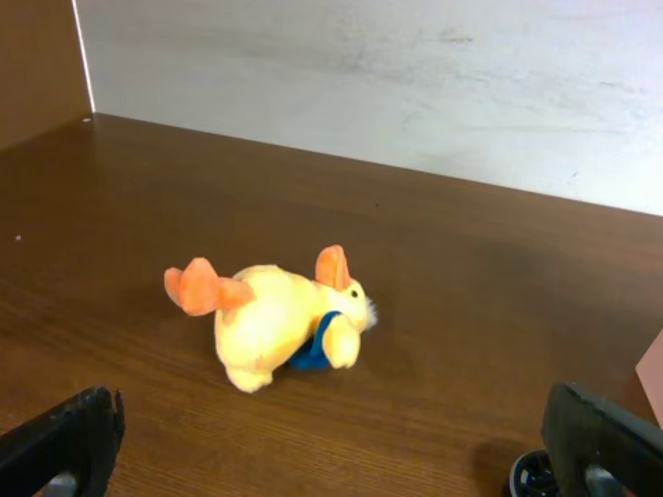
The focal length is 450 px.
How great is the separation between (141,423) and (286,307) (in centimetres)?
11.0

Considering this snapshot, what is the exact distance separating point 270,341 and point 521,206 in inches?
16.06

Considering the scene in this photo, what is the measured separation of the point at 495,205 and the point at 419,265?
0.604 feet

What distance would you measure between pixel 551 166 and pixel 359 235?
290mm

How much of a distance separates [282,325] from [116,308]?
6.13 inches

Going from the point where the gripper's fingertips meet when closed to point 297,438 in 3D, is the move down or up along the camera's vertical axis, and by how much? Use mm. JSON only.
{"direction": "down", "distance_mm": 80}

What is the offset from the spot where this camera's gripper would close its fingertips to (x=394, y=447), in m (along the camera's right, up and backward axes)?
(0.037, -0.086, -0.172)

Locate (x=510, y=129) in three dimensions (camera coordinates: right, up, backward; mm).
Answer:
(226, 151, -563)

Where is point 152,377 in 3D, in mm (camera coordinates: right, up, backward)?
(-118, -85, -296)

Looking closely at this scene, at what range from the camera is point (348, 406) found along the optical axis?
289 millimetres

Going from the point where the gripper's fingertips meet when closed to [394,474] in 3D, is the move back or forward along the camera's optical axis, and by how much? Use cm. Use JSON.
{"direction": "forward", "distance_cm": 15.9}

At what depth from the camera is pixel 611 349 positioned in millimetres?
352

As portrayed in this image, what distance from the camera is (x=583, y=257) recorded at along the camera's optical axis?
46.7 centimetres

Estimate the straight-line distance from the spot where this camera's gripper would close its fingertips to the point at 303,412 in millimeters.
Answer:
202

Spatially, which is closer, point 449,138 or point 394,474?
point 394,474

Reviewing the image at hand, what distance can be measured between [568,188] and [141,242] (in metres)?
0.52

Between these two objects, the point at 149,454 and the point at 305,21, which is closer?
the point at 149,454

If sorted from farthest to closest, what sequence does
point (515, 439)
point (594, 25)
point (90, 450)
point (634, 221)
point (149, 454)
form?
point (634, 221)
point (594, 25)
point (515, 439)
point (149, 454)
point (90, 450)

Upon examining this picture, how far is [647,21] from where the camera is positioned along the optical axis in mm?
472

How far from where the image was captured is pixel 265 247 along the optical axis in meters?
0.43

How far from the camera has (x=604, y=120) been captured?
529mm

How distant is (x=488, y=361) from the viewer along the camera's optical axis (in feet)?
1.09

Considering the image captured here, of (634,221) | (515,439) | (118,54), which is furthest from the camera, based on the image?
(118,54)

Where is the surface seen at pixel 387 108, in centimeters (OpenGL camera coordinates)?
(7.4, 18.5, -59.1)

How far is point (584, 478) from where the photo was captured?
0.08 metres

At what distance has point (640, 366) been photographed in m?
0.33
